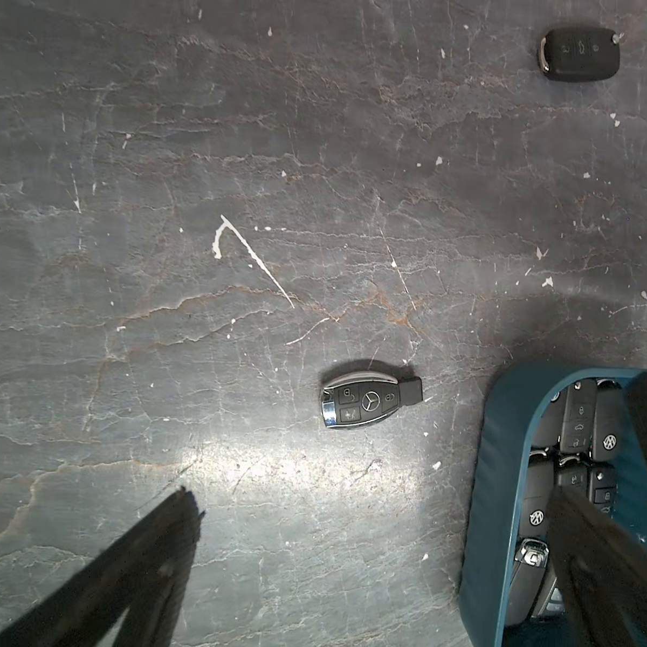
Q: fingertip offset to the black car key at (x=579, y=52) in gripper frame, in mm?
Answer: Right 156 mm, up 127 mm, forward 261 mm.
